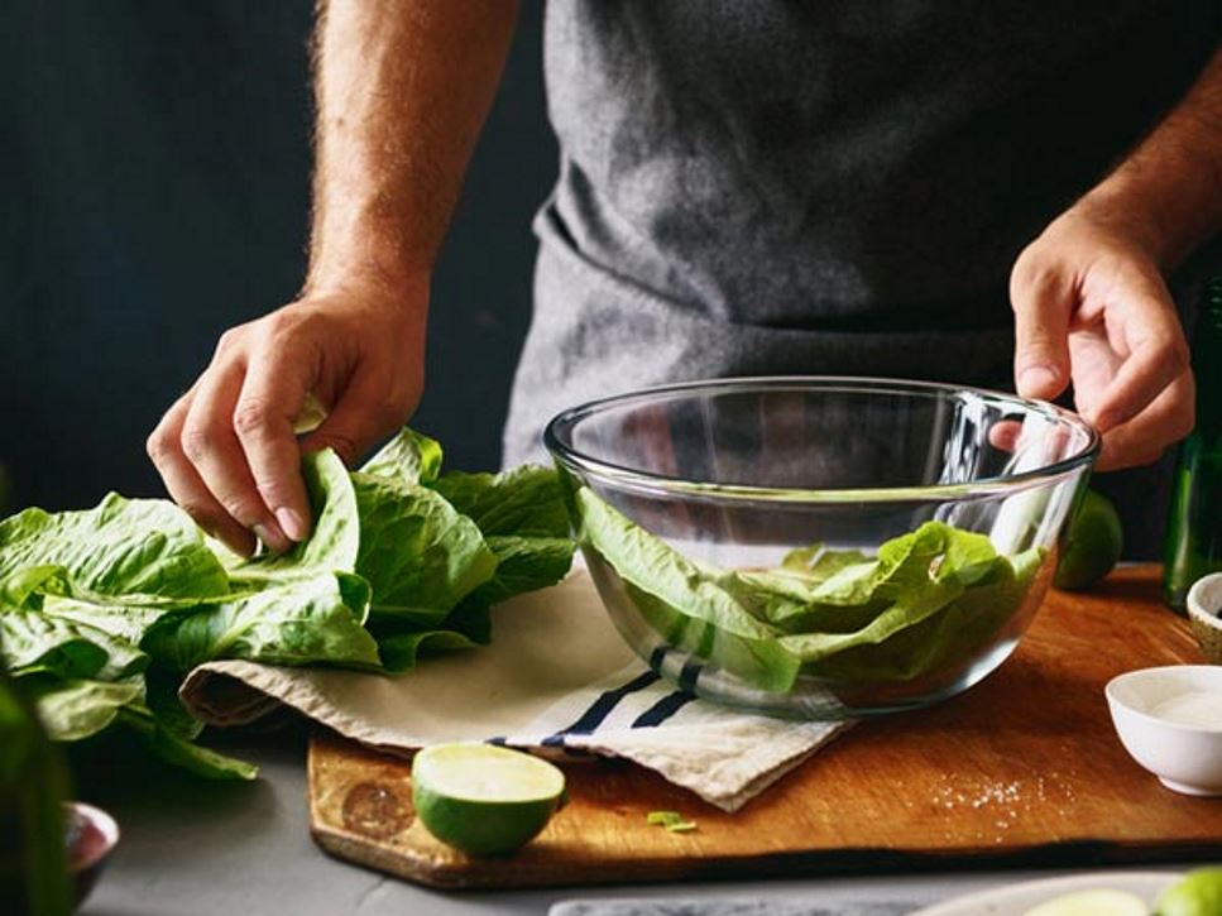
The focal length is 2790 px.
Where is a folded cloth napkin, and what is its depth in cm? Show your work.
Position in the image: (530, 701)
Edge pixels: (196, 671), (843, 727)
Apparent size = √((843 − 196)² + (727 − 671)²) = 649 px
Actual size ≈ 26.7 cm
Depth = focal length × actual size / apparent size = 2790 × 26.7 / 649 = 114.8 cm
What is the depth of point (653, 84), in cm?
153.5
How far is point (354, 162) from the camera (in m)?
1.45
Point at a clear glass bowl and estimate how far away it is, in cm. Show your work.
Position in the image: (791, 517)
Edge pixels: (575, 528), (1057, 536)
Apparent size = √((1057 − 575)² + (536 − 528)²) = 482 px
Actual size ≈ 19.6 cm
Depth = focal length × actual size / apparent size = 2790 × 19.6 / 482 = 113.5 cm
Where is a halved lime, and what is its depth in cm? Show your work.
Position in the image: (484, 796)
Edge pixels: (412, 789), (561, 802)
Apparent size = √((561 − 412)² + (802 − 789)²) = 150 px
Actual size ≈ 5.5 cm
Depth = focal length × actual size / apparent size = 2790 × 5.5 / 150 = 102.3 cm
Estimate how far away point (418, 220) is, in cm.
141.6
